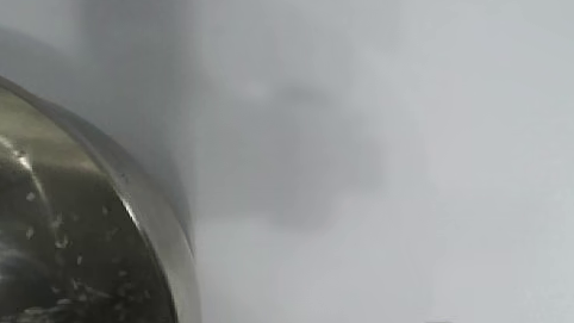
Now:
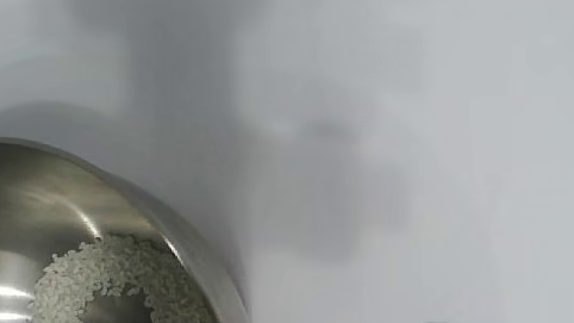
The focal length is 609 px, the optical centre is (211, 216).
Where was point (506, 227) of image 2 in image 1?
[453, 162]
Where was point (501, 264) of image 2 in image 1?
[447, 199]
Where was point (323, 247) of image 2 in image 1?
[274, 185]
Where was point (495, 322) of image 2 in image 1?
[439, 256]
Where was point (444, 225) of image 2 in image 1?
[393, 162]
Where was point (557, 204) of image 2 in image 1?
[503, 139]
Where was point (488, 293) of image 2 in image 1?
[434, 228]
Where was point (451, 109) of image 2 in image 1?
[404, 42]
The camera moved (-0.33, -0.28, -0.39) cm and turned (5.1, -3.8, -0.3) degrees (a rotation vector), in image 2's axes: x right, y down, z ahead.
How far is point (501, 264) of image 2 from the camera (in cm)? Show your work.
Same point in image 1: (447, 199)
Lens distortion: small
Without the rotation = (447, 199) rotated by (-5.1, 3.8, 0.3) degrees = (495, 255)
Disparity in y = 255 - 264 = -9 px, too small to triangulate
Depth by eye ≈ 19.1 cm
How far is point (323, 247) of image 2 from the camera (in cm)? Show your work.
Same point in image 1: (274, 185)
Lens distortion: small
Without the rotation = (274, 185) rotated by (-5.1, 3.8, 0.3) degrees = (315, 240)
Disparity in x = 315 - 323 = -8 px, too small to triangulate
Depth by eye ≈ 21.4 cm
